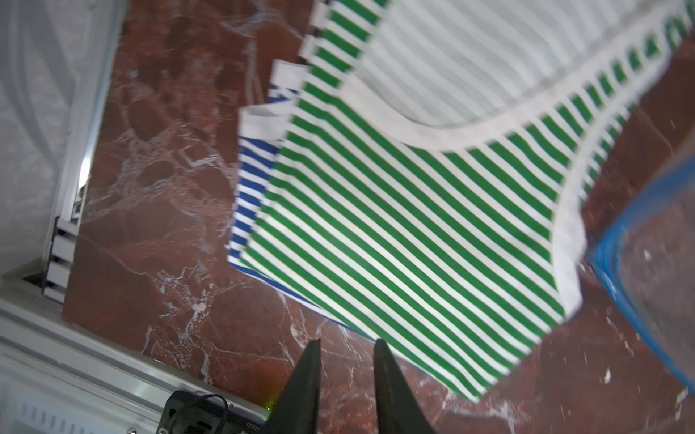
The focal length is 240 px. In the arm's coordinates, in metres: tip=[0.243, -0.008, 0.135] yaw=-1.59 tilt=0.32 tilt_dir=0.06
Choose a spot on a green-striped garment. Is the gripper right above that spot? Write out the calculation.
Green-striped garment: pixel (418, 225)
Spot straight below the gripper: (349, 262)
Offset right in the picture ≈ 0.051 m
Offset up in the picture ≈ 0.031 m
Picture right, in the arm's axes = (cos(yaw), sin(yaw)) = (cos(-1.59), sin(-1.59)) = (-0.019, -1.000)
Picture up, in the arm's axes = (-sin(yaw), cos(yaw)) = (1.000, -0.019)
Move = offset right * picture right + offset up * picture up = 0.051 * (-0.019, -1.000) + 0.031 * (1.000, -0.019) = (0.030, -0.052) m
New position = tip + move = (0.243, -0.008) + (0.030, -0.052) = (0.273, -0.060) m
Distance to move = sqrt(0.030^2 + (-0.052)^2) = 0.060 m
Lined up (within 0.02 m)? 0.060 >= 0.02, so no
